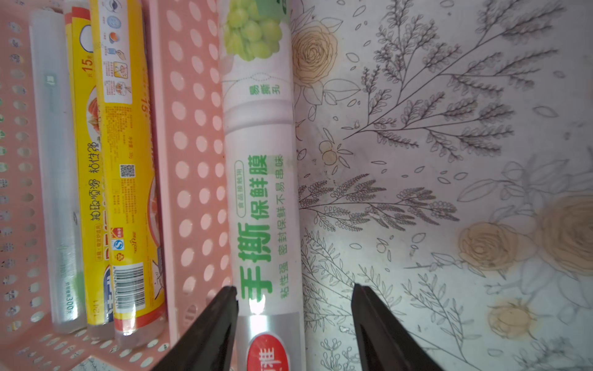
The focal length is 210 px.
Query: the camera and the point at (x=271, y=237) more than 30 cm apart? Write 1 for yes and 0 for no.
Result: 0
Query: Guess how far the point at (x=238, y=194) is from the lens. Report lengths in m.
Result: 0.124 m
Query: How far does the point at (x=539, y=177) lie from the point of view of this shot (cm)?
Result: 11.1 cm
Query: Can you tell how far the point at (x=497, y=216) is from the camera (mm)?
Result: 118 mm
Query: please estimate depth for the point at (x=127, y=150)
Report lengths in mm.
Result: 184 mm
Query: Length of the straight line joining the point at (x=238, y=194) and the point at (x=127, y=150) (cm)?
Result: 13.3 cm
